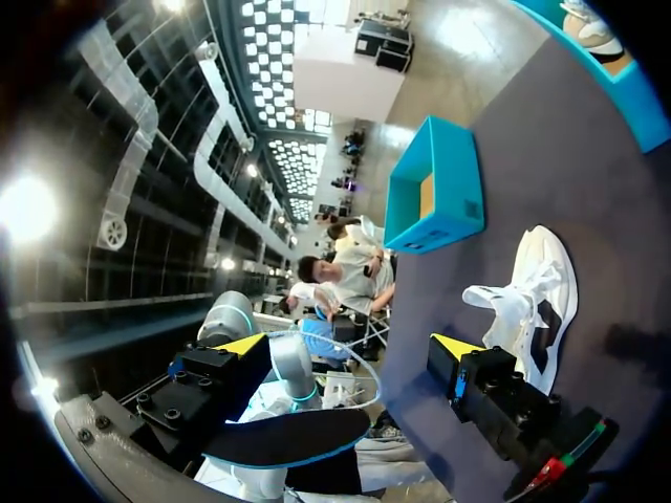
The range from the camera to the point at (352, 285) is 168.0 cm.
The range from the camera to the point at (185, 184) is 409.5 cm.
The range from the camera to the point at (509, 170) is 35.1 cm.
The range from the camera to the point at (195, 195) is 461.6 cm.
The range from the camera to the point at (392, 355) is 85.9 cm.
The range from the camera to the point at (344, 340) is 264.6 cm.
